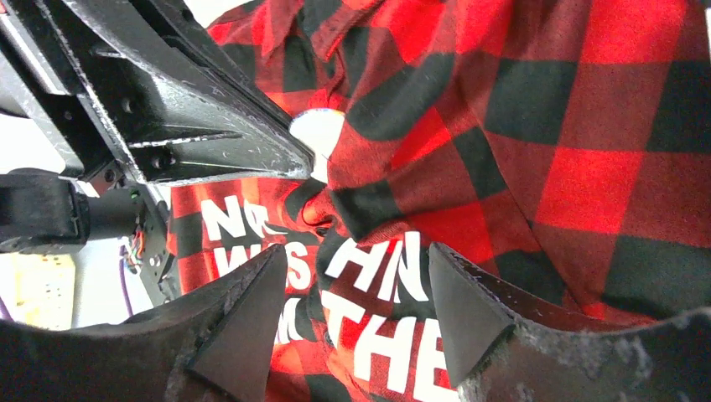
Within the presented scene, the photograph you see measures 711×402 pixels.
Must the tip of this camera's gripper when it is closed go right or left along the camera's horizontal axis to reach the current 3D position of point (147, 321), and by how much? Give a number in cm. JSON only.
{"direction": "left", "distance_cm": 4.1}

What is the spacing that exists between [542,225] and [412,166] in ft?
0.23

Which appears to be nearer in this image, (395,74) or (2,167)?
(395,74)

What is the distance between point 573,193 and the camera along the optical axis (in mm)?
168

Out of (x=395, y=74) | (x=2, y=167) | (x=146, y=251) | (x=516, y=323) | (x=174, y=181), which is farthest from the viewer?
(x=2, y=167)

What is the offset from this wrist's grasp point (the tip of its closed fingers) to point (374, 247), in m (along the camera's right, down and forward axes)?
(0.009, 0.004, 0.044)

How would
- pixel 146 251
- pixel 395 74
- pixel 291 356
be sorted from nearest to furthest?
1. pixel 395 74
2. pixel 291 356
3. pixel 146 251

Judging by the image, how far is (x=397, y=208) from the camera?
0.18m

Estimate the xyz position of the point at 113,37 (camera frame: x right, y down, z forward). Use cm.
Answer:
(-8.6, -5.9, 12.5)

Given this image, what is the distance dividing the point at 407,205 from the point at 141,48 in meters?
0.13

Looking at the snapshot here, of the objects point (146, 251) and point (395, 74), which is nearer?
point (395, 74)

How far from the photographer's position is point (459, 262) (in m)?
0.12

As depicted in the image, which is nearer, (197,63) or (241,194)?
(197,63)

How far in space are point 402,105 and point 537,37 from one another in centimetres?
8.3

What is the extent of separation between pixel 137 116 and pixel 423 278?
0.488 ft

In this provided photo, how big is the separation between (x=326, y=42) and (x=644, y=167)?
0.15 metres

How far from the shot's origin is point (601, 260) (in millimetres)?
164

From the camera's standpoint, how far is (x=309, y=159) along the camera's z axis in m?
0.17

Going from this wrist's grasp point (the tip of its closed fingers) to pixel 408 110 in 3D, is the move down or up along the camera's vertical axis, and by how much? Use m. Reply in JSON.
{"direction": "up", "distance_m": 0.054}

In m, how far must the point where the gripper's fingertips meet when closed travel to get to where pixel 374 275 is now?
0.05

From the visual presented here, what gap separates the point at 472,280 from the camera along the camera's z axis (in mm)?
98

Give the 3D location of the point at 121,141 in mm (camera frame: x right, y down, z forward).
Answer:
(-102, -28, 154)

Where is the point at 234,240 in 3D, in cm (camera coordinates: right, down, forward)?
(-10.9, 3.1, 31.6)

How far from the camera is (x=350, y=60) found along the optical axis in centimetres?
17.9

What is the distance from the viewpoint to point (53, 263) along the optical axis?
2.079 ft

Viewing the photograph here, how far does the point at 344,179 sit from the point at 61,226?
0.37 meters

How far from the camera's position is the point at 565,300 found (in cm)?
16.8
